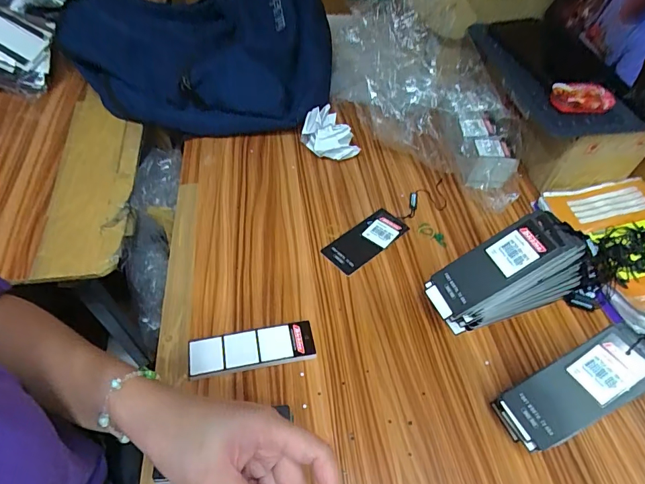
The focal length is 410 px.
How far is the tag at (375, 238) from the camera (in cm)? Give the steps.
Opposite edges: (325, 257), (418, 190)
Physical span ≈ 14.3 cm
Span in the image = sqrt((418 - 325)^2 + (257 - 190)^2) = 115 px
Distance from the camera = focal length * physical span / span in the image = 410 * 14.3 / 115 = 51.0 cm
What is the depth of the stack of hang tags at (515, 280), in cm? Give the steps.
Opposite edges: (442, 320), (581, 232)
Physical span ≈ 16.1 cm
Span in the image = sqrt((581 - 442)^2 + (320 - 232)^2) = 165 px
Distance from the camera = focal length * physical span / span in the image = 410 * 16.1 / 165 = 40.0 cm
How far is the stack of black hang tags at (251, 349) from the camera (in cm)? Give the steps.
Opposite edges: (187, 360), (313, 338)
Physical span ≈ 12.3 cm
Span in the image = sqrt((313 - 187)^2 + (360 - 338)^2) = 128 px
Distance from the camera = focal length * physical span / span in the image = 410 * 12.3 / 128 = 39.4 cm
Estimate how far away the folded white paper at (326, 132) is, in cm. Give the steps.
Opposite edges: (309, 111), (353, 157)
Physical span ≈ 8.8 cm
Span in the image = sqrt((353 - 309)^2 + (157 - 111)^2) = 64 px
Distance from the camera = focal length * physical span / span in the image = 410 * 8.8 / 64 = 56.4 cm
